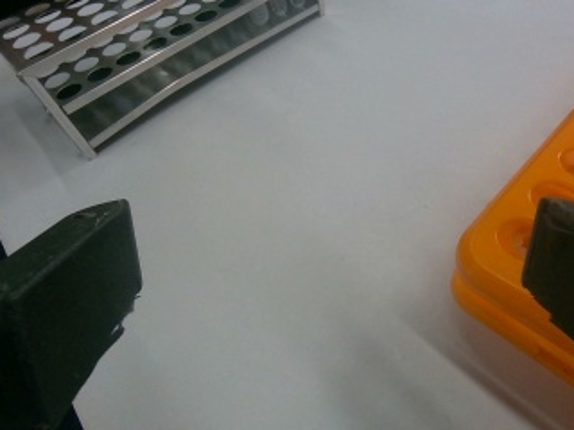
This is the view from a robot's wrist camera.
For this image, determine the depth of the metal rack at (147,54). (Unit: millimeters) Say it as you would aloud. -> two hundred eighty-two millimetres
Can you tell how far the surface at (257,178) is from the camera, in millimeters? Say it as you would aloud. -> two hundred forty-three millimetres
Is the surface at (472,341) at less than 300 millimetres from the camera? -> yes
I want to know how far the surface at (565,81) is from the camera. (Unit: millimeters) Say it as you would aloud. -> two hundred forty-one millimetres
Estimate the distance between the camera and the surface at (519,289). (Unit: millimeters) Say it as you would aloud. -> one hundred twenty millimetres
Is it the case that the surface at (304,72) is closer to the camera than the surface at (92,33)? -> no
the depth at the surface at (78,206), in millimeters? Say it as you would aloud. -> two hundred sixty-one millimetres
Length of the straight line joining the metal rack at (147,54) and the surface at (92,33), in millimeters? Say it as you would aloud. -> forty millimetres
